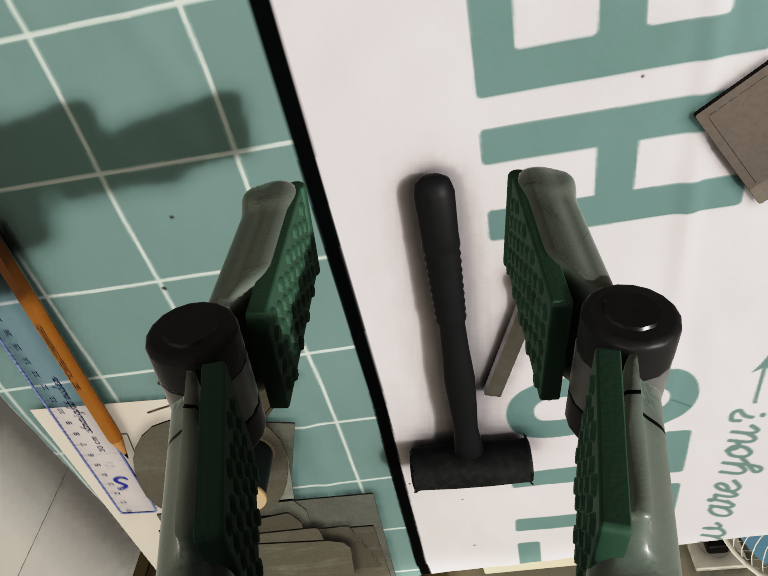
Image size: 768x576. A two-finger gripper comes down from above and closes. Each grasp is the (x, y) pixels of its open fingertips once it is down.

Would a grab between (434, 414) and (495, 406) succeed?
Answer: Yes

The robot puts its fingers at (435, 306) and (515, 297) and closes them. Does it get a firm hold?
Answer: No

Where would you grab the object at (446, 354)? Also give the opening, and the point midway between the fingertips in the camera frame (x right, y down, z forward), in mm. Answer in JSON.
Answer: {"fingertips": [[417, 343], [492, 335]], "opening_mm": 37, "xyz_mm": [34, 25, 318]}

